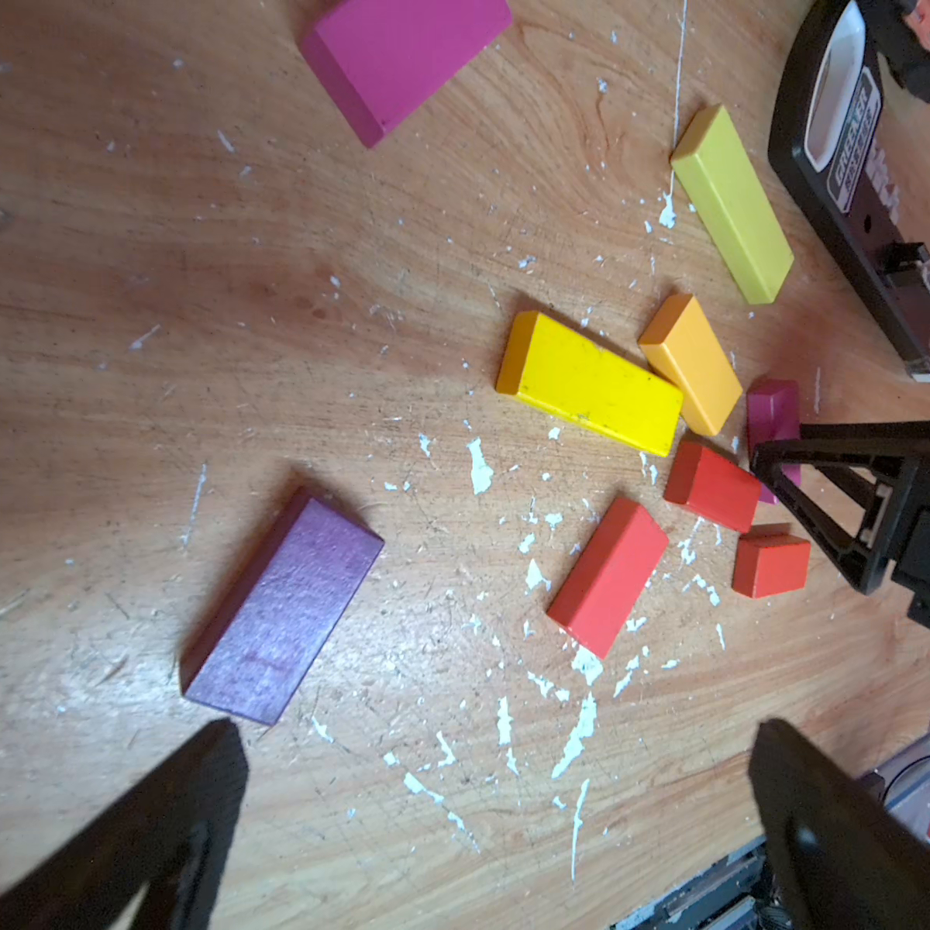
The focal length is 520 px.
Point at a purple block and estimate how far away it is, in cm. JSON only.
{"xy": [281, 611], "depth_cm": 14.8}
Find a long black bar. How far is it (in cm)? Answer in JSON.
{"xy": [845, 202], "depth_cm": 29.2}
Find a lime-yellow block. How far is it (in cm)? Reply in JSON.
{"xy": [732, 205], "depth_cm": 23.7}
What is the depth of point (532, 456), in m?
0.209
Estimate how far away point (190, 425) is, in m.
0.142
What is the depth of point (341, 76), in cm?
14.0
